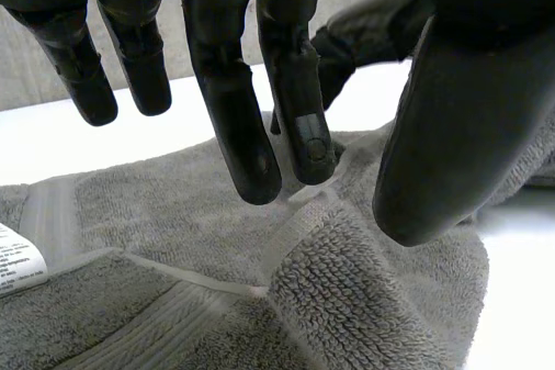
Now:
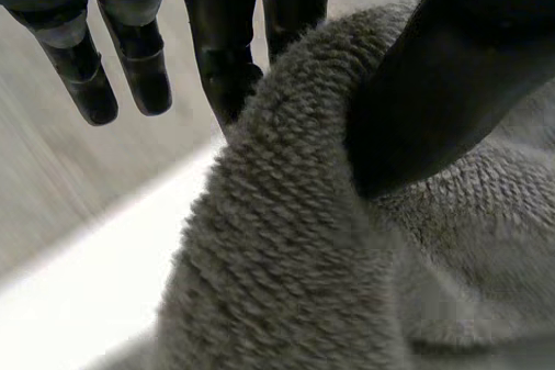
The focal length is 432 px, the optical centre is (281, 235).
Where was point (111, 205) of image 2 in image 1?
[59, 93]
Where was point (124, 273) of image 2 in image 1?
[37, 144]
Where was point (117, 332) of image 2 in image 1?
[6, 178]
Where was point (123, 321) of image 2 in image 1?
[15, 173]
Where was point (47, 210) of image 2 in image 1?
out of view
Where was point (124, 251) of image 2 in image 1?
[47, 130]
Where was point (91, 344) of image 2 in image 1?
out of view
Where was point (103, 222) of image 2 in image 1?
[46, 104]
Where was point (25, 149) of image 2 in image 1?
out of view
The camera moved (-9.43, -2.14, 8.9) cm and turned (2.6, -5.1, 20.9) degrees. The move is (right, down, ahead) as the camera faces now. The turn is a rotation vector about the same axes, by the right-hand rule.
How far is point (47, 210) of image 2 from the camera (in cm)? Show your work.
Match in image 1: out of view, so can't triangulate
Estimated depth ≈ 56.9 cm
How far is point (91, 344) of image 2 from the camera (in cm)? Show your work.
Match in image 1: out of view, so can't triangulate
Estimated depth ≈ 33.4 cm
